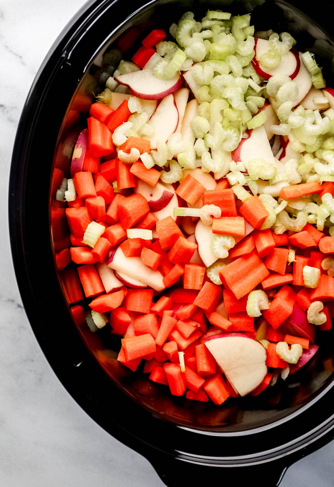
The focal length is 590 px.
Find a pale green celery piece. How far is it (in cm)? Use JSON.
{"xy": [292, 221], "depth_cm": 37.7}
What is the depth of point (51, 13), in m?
0.401
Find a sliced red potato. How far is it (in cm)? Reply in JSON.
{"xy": [239, 360], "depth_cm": 37.4}
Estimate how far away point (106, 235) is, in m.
0.378
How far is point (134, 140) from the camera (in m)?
0.369
